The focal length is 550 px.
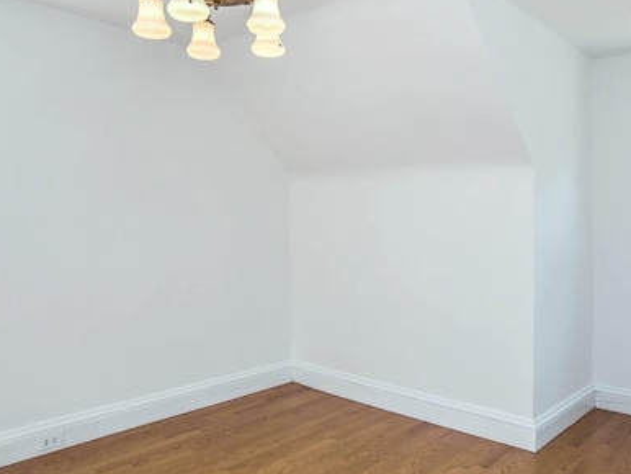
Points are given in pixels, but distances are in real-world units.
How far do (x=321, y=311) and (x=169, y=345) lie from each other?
1179mm

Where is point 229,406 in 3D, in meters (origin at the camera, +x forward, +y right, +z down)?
(3.99, -0.60, 1.21)

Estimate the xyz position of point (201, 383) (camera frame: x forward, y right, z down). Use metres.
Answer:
(3.98, -0.79, 1.03)

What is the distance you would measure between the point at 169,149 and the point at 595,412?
11.2 feet

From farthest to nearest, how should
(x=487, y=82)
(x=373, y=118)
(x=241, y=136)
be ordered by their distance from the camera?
1. (x=241, y=136)
2. (x=373, y=118)
3. (x=487, y=82)

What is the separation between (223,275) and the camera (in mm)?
4126

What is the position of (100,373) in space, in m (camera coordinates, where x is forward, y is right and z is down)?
(3.50, -1.29, 0.83)

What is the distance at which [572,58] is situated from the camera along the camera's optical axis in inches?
136

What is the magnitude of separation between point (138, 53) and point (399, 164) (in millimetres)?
1815

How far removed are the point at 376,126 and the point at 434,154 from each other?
41 cm

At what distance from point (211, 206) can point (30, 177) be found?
1.17m

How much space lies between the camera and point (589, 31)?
10.5 ft

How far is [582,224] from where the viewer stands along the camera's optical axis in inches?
142

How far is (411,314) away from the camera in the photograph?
375cm

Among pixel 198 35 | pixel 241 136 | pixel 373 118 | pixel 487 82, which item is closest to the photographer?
pixel 198 35

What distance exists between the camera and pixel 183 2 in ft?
5.53

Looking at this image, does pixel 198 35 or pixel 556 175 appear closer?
pixel 198 35

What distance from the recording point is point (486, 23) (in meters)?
2.68

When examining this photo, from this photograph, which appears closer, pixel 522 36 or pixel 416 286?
pixel 522 36

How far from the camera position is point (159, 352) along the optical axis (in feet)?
12.4

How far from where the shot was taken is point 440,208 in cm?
354

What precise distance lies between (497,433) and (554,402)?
44cm

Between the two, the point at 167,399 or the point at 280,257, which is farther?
the point at 280,257
